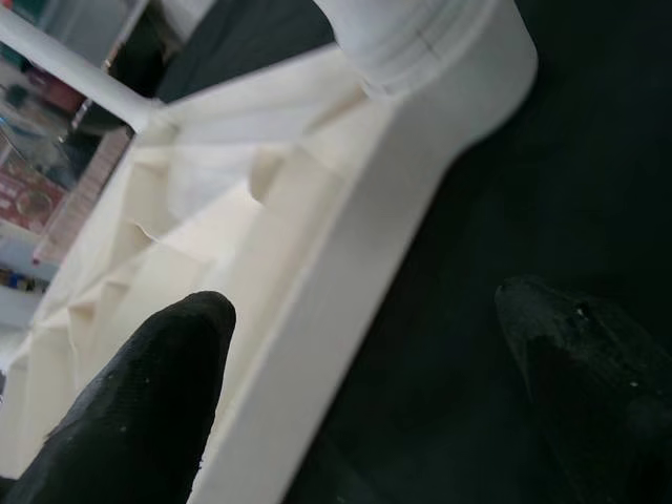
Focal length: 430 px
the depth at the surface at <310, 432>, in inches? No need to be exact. 6
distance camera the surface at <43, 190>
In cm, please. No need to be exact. 109
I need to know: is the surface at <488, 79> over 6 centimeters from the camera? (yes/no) Yes.
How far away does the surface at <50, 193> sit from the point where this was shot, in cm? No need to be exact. 110
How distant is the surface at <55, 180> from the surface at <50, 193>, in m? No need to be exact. 0.04
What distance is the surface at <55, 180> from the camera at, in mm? 1092
